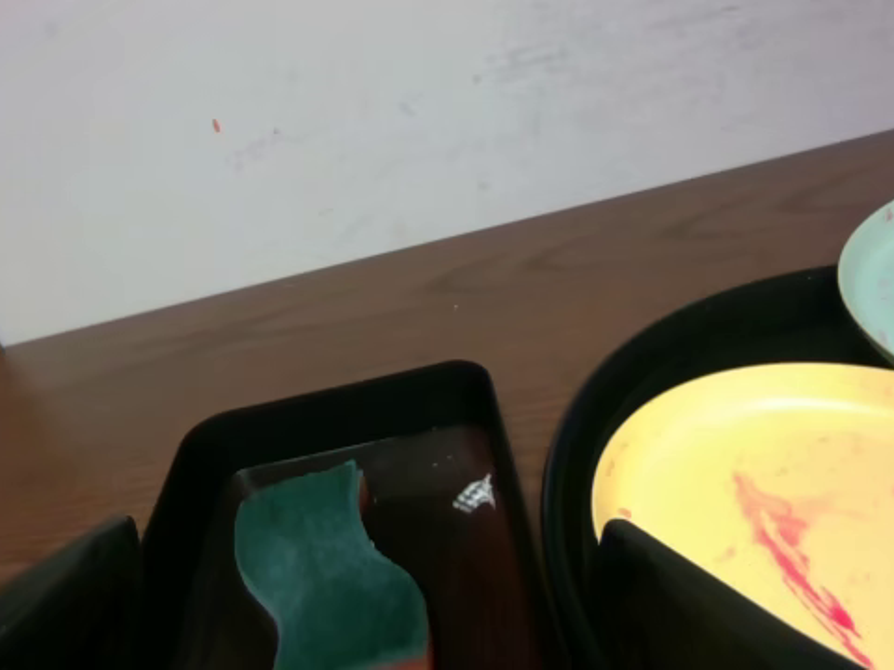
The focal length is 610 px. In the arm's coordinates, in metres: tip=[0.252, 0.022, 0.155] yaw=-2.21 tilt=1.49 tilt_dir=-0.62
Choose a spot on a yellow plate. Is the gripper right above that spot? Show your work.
Yellow plate: at (811, 503)
Where the gripper would land: below the image
Offset right in the image ≈ 0.153 m
Offset up in the image ≈ 0.119 m
Image right, in the arm's axes = (cos(yaw), sin(yaw)) = (cos(-2.21), sin(-2.21)) = (-0.597, -0.803)
Image up, in the arm's axes = (-sin(yaw), cos(yaw)) = (0.803, -0.597)
Move = offset right × image right + offset up × image up = 0.153 × (-0.597, -0.803) + 0.119 × (0.803, -0.597) = (0.004, -0.194) m
Goal = tip + move = (0.252, 0.022) + (0.004, -0.194) = (0.256, -0.172) m
Distance to move = √(0.004² + (-0.194)²) = 0.194 m
Lined up (within 0.02 m)? 0.194 ≥ 0.02, so no
